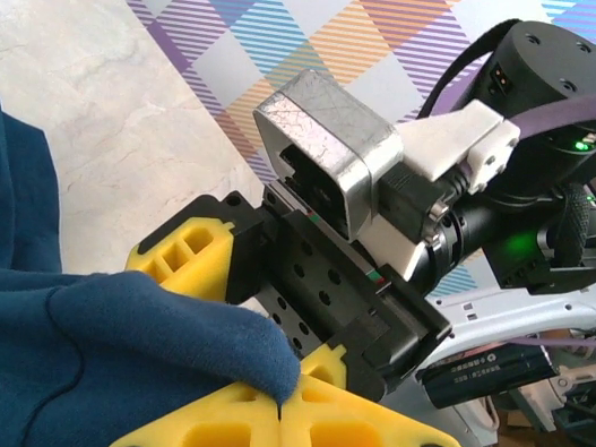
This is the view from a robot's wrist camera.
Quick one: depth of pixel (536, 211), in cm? Pixel (536, 211) lies at roughly 22.7 centimetres from the camera.
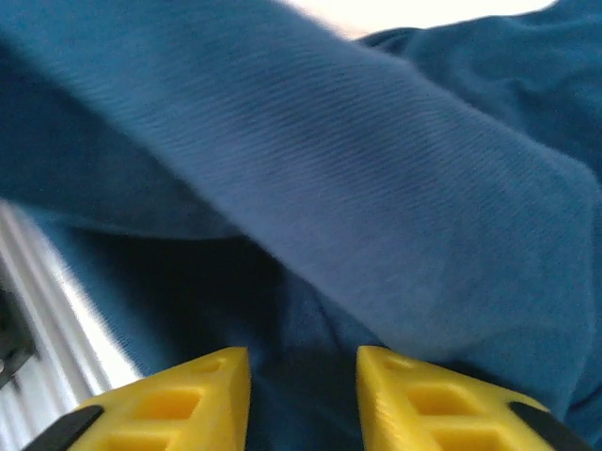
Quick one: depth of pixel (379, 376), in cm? Pixel (379, 376) lies at roughly 7.3 centimetres from the camera.
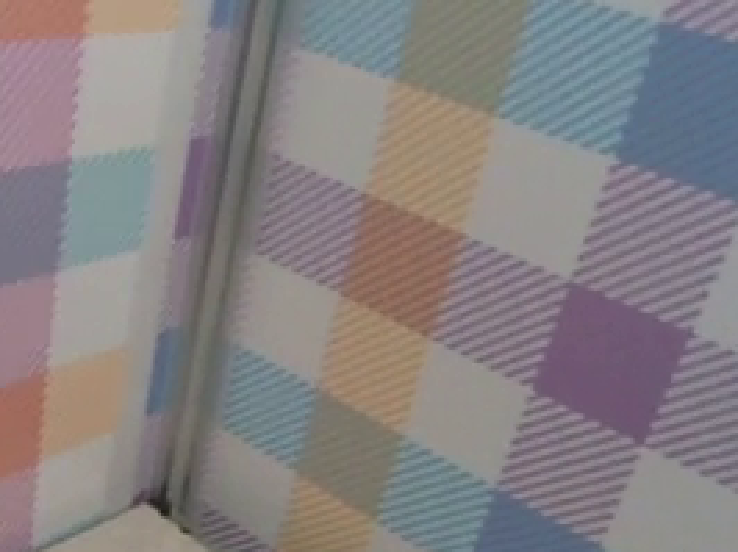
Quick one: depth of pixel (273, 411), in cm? Pixel (273, 411) lies at roughly 95.9 centimetres from the camera.
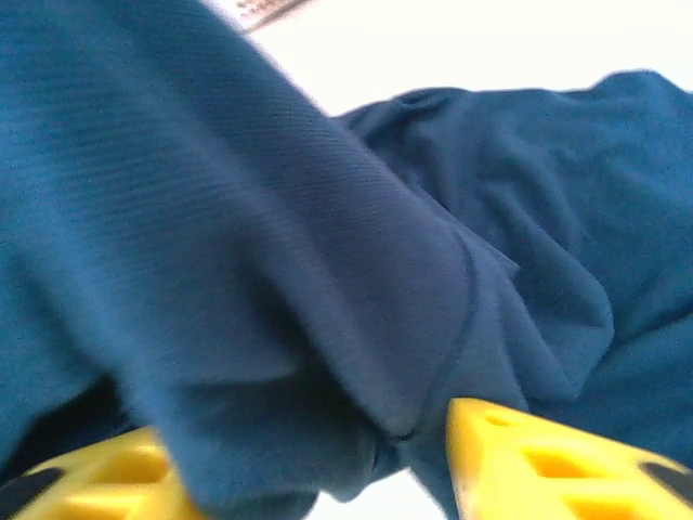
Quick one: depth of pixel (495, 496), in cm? Pixel (495, 496) lies at roughly 6.7 centimetres from the camera.
